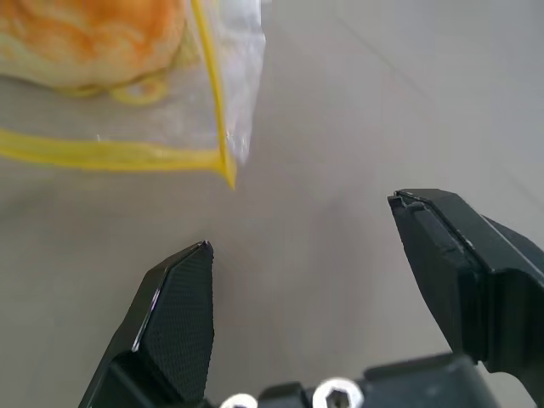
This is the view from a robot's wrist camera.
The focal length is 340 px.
the spot at (469, 252) distance to camera	6.2 cm
range the spot at (395, 70) to the spot at (455, 202)	14.2 cm
3D distance between the spot at (435, 231) and the spot at (494, 313)	1.8 cm
the spot at (455, 202) depth (from camera)	7.3 cm
the spot at (395, 70) depth	18.9 cm
sensor-to-spot at (398, 220) distance	8.7 cm
real distance the spot at (323, 388) to the spot at (469, 252)	3.7 cm
